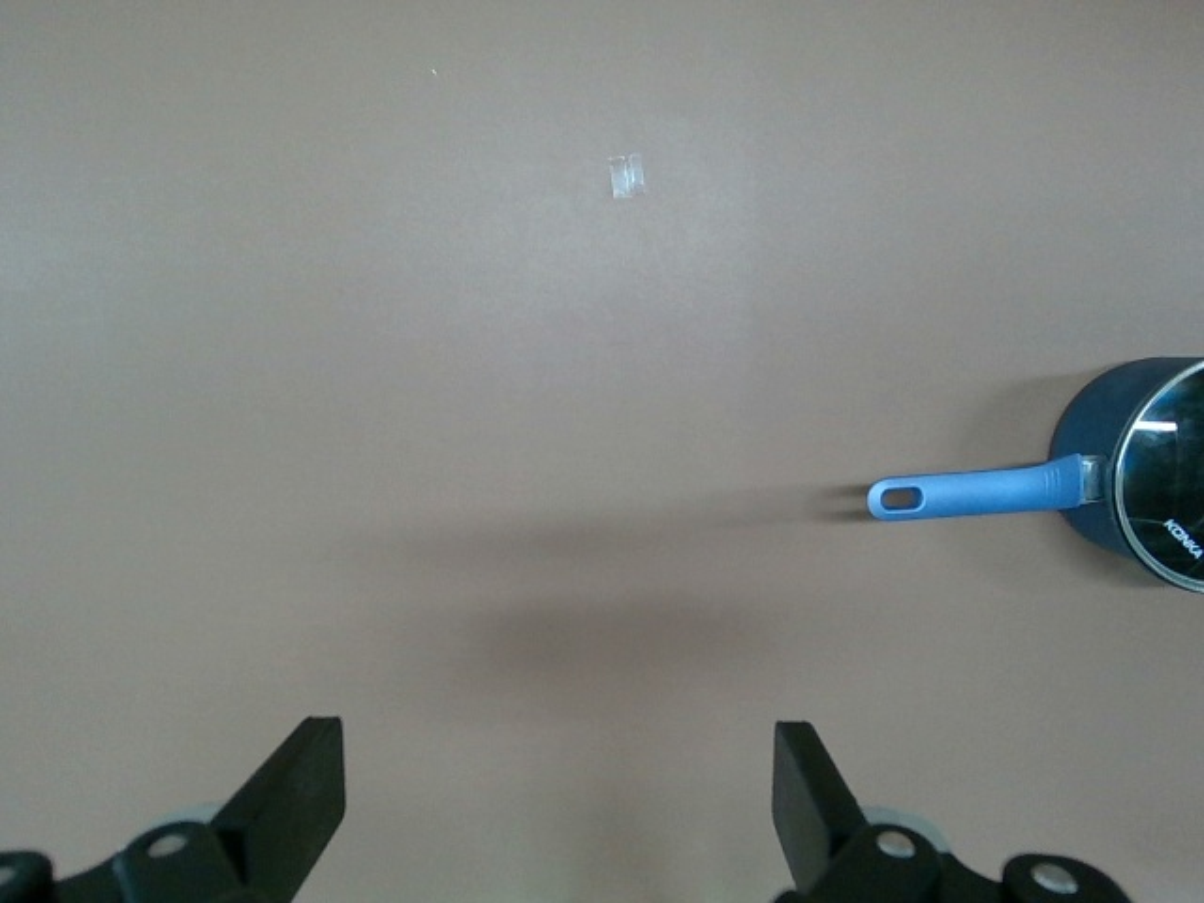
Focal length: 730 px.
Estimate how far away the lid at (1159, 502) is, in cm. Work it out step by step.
True size ≈ 12.9 cm
Edge pixels: (1159, 390), (1159, 574)
Size in the image = 574 − 390 = 184 px
Depth = focal length × true size ÷ size in the image = 730 × 12.9 ÷ 184 = 51.2 cm
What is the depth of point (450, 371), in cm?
56.6
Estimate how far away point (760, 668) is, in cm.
59.9
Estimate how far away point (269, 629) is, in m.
0.595
